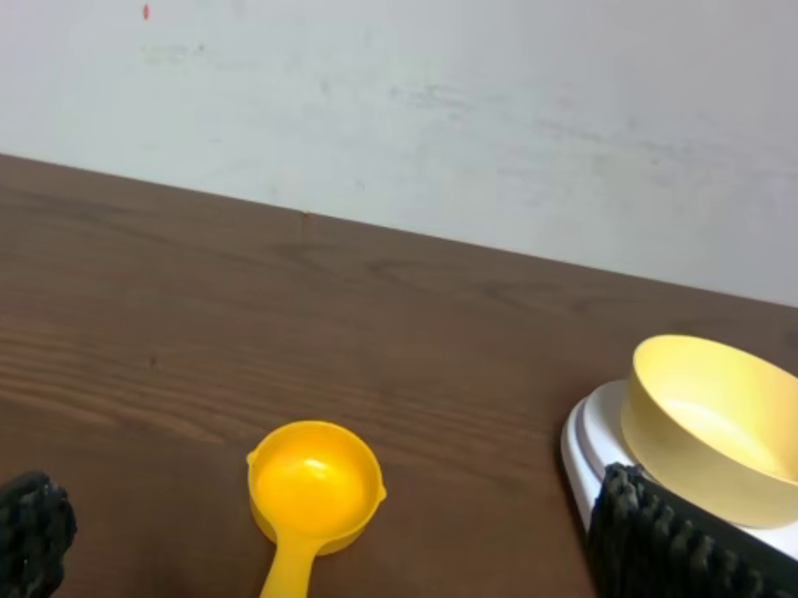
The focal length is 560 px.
(1) If the camera swivels sideways, in which direction, left or right, is the small pale yellow-green round bowl near (738, 437) lost before it is ever centred?
Options: left | right
Solution: left
(2) A crop window starts centred on the image; to bring it closer to the small pale yellow-green round bowl near (738, 437), should it slide left or right?
Options: left | right
Solution: right
